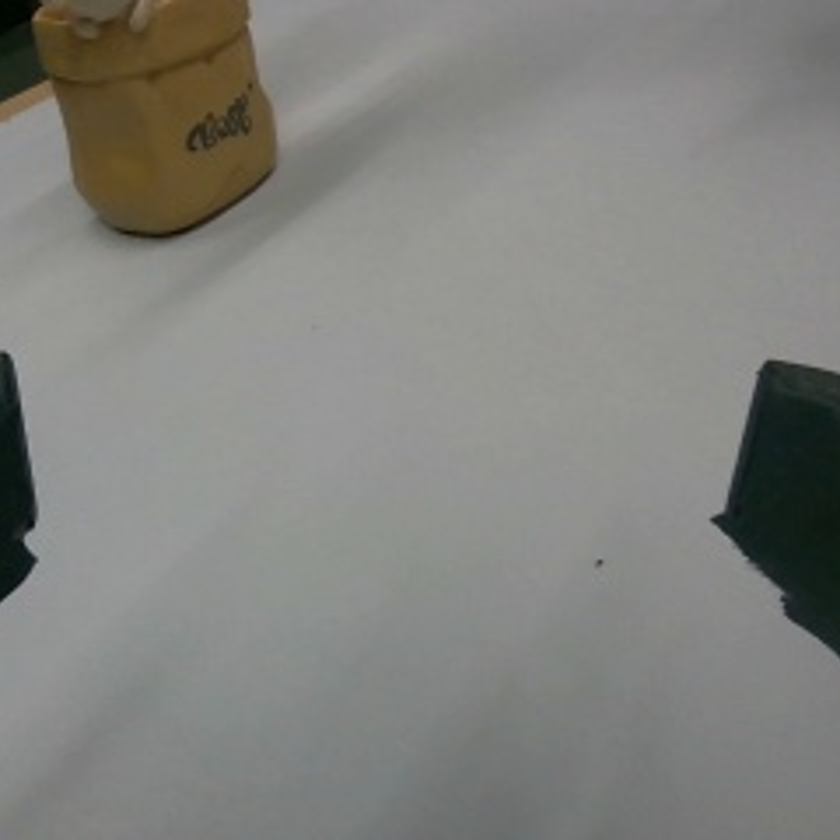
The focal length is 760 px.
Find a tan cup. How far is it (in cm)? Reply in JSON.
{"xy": [169, 113], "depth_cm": 26.7}
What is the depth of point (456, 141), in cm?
31.4
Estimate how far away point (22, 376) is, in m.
0.246
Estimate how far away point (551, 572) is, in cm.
16.2
